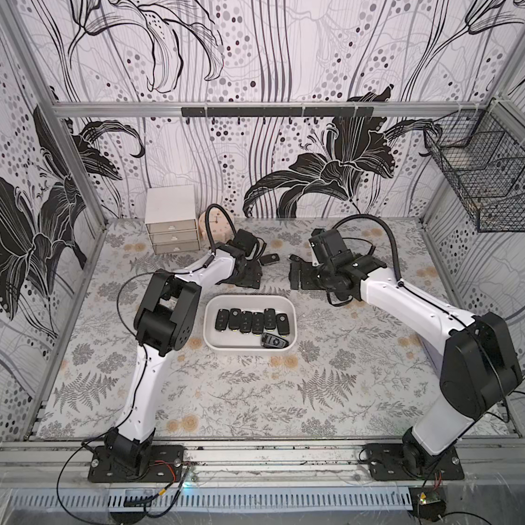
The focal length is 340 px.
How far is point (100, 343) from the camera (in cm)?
94.2
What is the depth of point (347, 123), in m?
0.997
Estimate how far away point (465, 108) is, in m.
0.934
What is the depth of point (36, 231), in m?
0.896
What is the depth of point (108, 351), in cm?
93.1
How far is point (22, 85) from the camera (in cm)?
83.7
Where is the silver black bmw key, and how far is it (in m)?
(268, 339), 0.926 m
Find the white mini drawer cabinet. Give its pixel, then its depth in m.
(170, 211), 1.053 m
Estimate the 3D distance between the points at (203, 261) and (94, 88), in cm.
58.2
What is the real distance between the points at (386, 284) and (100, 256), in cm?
91.5
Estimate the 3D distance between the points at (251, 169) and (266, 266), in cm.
32.1
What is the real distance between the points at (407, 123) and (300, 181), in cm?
35.3
